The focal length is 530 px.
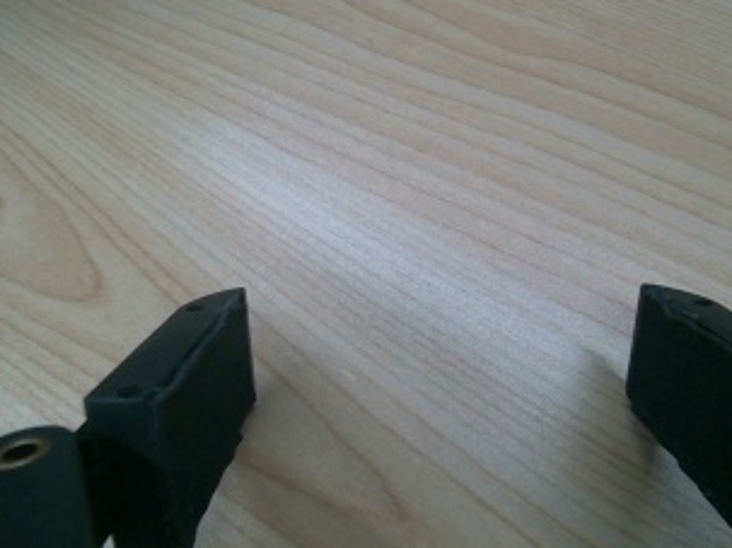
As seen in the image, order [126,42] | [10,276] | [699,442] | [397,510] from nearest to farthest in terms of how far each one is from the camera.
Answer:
[699,442] < [397,510] < [10,276] < [126,42]

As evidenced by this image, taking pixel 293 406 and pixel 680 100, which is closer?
pixel 293 406

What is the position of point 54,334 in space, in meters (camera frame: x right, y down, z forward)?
(-0.073, 0.014, 0.127)

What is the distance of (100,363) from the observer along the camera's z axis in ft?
0.41

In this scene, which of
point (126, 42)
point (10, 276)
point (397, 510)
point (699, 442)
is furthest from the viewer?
point (126, 42)

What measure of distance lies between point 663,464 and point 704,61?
12.5 cm

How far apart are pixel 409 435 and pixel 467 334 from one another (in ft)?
0.09

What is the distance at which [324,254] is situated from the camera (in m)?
0.13

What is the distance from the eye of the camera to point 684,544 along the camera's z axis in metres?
0.10

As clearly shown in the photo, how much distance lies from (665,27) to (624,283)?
0.10m

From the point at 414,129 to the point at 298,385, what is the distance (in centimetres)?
8.0

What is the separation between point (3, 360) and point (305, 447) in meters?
0.07

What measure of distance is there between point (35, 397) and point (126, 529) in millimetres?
70

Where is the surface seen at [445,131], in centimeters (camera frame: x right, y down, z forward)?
(2.3, -4.1, 15.0)

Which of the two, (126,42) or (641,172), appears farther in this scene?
(126,42)

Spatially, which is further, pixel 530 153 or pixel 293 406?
pixel 530 153

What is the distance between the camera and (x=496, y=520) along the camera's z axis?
10.2 centimetres

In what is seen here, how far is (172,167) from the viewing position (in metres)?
0.15

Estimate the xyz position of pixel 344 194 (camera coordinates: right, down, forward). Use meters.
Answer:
(-0.006, -0.021, 0.142)

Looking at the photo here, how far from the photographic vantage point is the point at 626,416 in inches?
4.33

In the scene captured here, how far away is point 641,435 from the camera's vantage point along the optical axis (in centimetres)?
10.8

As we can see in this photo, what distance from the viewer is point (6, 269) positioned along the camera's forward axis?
0.14 metres

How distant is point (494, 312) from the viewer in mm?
122
